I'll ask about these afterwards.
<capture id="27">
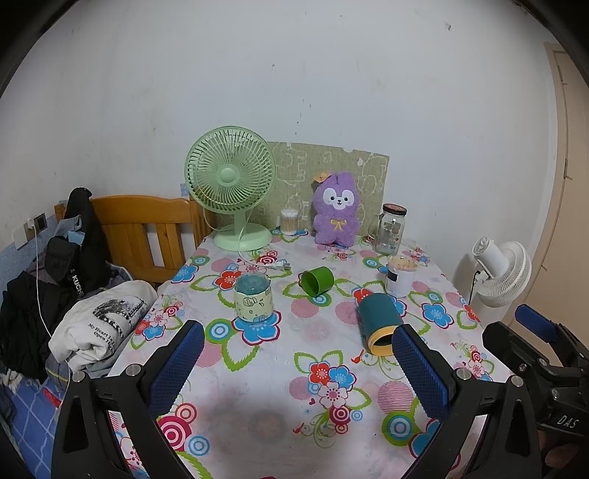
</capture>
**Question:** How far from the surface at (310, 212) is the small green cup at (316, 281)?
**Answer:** 330 mm

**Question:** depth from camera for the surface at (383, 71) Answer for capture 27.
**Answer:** 492 mm

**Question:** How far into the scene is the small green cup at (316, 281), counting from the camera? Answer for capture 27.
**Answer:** 459 mm

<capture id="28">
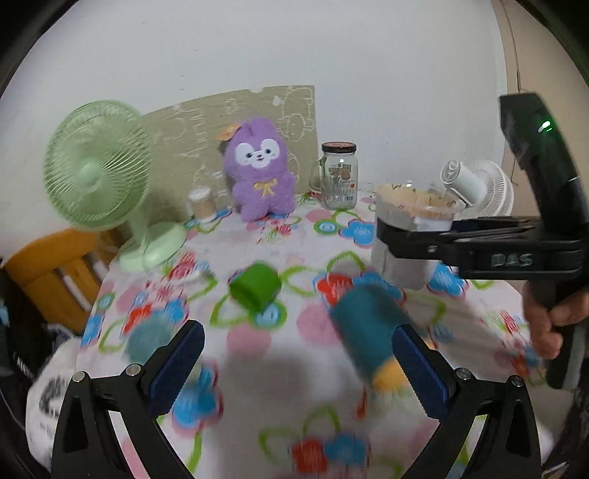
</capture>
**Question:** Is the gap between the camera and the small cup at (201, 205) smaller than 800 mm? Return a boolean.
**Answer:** true

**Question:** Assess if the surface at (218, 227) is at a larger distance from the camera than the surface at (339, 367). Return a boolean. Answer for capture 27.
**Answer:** true

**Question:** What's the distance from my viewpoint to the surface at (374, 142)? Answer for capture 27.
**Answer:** 612 mm

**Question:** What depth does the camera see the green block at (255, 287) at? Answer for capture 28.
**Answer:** 250 mm

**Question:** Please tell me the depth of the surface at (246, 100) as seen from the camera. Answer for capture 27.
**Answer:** 551 mm

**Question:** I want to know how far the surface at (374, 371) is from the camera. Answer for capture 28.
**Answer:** 165 mm

